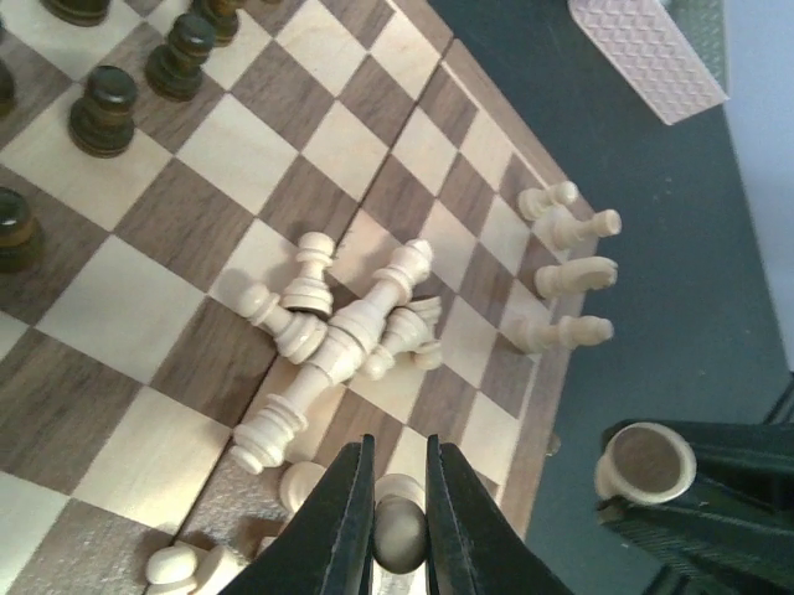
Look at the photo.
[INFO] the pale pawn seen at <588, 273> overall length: 4 centimeters
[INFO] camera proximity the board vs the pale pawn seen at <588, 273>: The board
